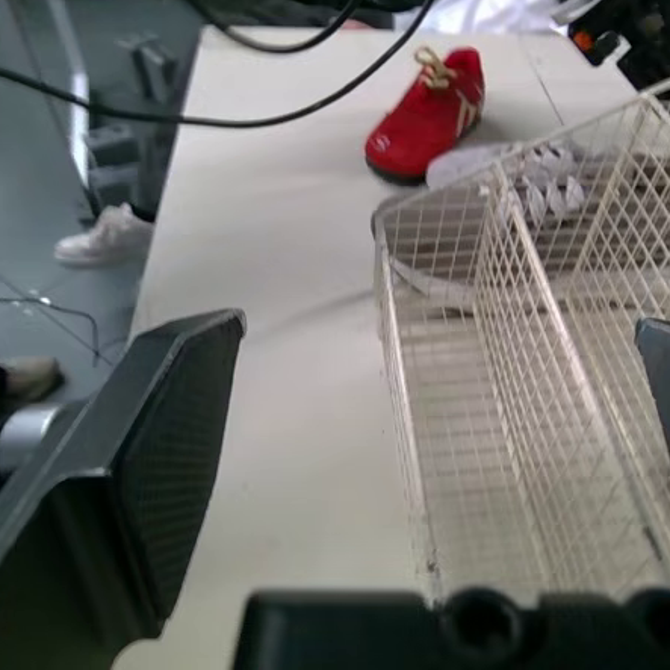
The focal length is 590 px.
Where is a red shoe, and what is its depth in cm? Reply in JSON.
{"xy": [439, 111], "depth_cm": 51.7}
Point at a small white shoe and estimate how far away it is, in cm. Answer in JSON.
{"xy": [120, 238], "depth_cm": 129.9}
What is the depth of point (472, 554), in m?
0.310
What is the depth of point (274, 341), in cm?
39.7
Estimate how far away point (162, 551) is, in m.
0.069
